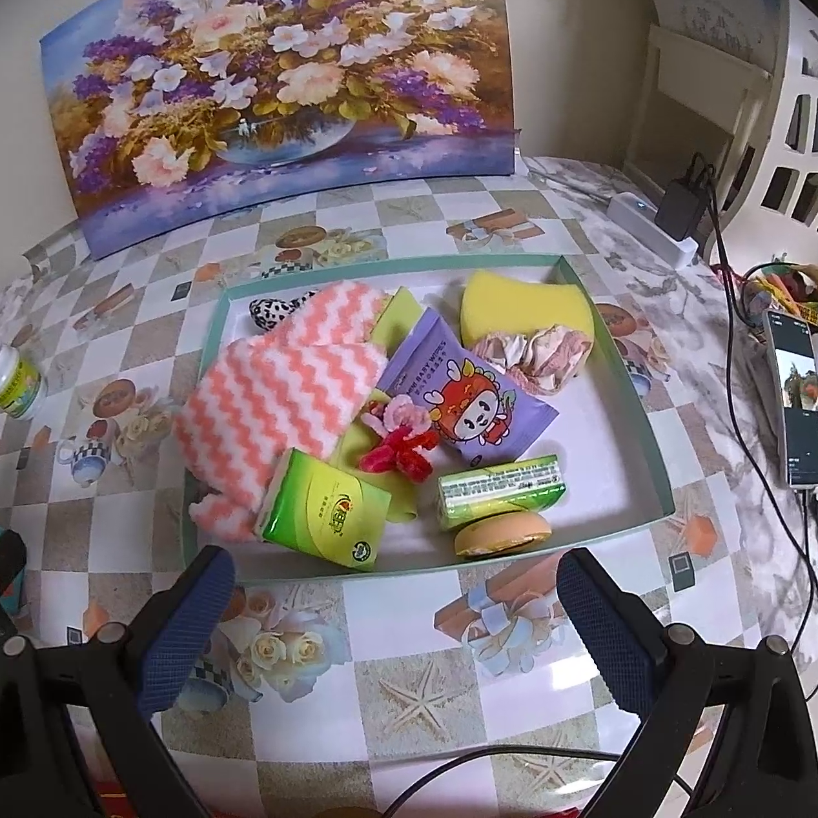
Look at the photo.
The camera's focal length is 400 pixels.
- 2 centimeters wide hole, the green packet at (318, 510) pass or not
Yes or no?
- no
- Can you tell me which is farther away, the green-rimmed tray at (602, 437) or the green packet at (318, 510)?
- Looks like the green-rimmed tray.
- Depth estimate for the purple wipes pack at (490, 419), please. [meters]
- 0.221 meters, roughly.
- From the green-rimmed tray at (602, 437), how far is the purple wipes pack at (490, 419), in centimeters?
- My estimate is 9.2 centimeters.
